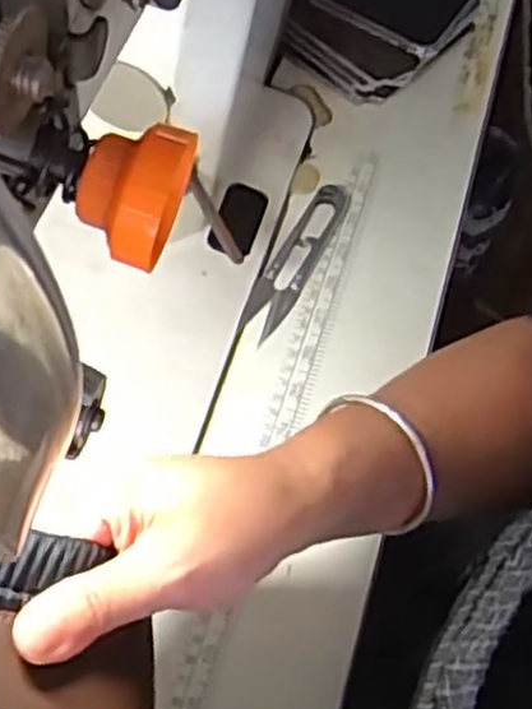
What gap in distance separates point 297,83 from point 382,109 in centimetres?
6.4

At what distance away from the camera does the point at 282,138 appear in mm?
592

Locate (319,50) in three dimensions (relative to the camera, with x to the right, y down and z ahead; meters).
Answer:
(0.037, -0.211, 0.604)

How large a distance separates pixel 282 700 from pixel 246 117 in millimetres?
358

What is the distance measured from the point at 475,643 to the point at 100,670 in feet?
0.42

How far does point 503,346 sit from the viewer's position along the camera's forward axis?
0.44 metres

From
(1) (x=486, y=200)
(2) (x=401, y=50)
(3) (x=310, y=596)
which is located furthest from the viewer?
(1) (x=486, y=200)

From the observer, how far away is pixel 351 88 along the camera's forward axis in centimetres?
60.0

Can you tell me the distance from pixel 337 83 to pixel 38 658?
17.69 inches

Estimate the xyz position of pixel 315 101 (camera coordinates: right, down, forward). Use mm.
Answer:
(35, -177, 612)

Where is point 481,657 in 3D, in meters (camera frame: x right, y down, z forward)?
(0.070, 0.099, 0.298)

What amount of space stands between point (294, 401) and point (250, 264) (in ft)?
0.31

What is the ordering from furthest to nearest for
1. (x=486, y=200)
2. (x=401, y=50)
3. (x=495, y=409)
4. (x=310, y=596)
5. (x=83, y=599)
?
(x=486, y=200)
(x=401, y=50)
(x=310, y=596)
(x=495, y=409)
(x=83, y=599)

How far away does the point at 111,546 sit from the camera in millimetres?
309

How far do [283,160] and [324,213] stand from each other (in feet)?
0.17

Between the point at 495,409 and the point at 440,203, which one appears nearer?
the point at 495,409

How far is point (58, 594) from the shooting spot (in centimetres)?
28.6

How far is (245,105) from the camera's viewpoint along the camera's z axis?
23.05 inches

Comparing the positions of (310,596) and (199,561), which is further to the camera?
(310,596)

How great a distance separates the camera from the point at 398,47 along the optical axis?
586 millimetres

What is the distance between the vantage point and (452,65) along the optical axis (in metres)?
0.62

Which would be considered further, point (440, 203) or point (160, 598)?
point (440, 203)

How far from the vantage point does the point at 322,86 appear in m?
0.61
